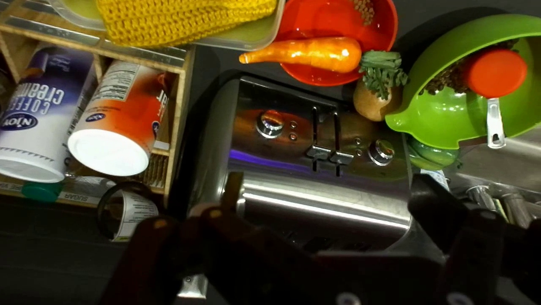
- What's the distance to the carrot at x=323, y=53 from the camera position in cm? A rough figure will do. Return JSON.
- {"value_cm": 35}
- How far off is the box at x=178, y=118 from the carrot at x=323, y=53 in cm? A rough figure will do. Return JSON.
- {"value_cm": 20}
- In this picture, how far from the camera is the red bowl at x=313, y=78 in cm? A rough figure will do. Return JSON.
- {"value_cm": 40}
- Determine the distance from the red bowl at x=313, y=78 to the spot at x=308, y=187. [cm] A rough figure will do. Return JSON.
- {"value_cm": 14}
- The box at x=178, y=118 — depth in cm? A rough figure will do. Return JSON.
- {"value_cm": 41}
- Is the spot at x=111, y=145 further back in the scene than the spot at x=308, y=187? Return JSON.
- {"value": false}
